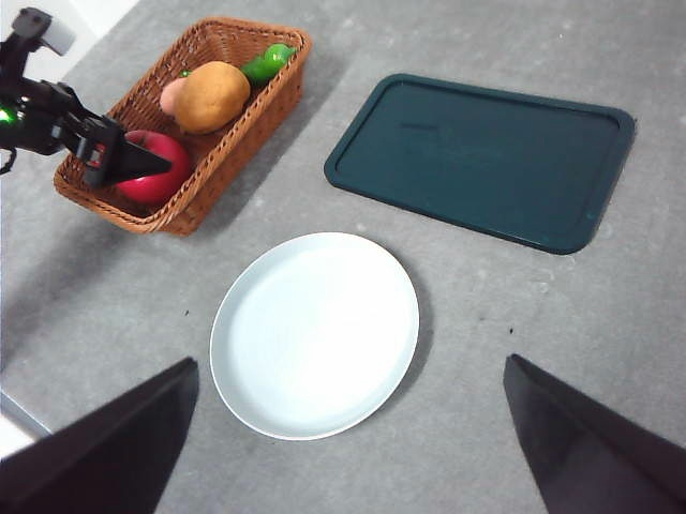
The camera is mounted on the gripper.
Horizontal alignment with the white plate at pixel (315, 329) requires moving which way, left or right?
left

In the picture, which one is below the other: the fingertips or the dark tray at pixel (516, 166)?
the fingertips

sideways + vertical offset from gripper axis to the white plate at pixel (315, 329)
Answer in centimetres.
3.2 to the left, then 14.1 down

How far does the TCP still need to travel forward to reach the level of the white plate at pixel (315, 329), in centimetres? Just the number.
26.5

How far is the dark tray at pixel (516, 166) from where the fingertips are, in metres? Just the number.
0.379

